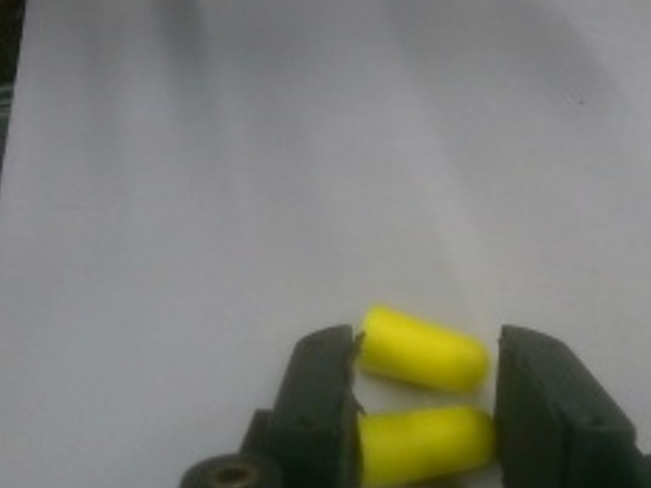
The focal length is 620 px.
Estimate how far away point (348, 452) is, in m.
0.076
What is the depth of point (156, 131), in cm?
15.5
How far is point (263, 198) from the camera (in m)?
0.143
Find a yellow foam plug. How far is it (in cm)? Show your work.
Pixel: (418, 444)
Edges: (423, 409), (430, 477)
Apparent span = √((430 - 423)² + (477 - 409)²) = 68 px
Physical span ≈ 1.2 cm
Distance = focal length · physical span / apparent span = 620 · 1.2 / 68 = 10.9 cm
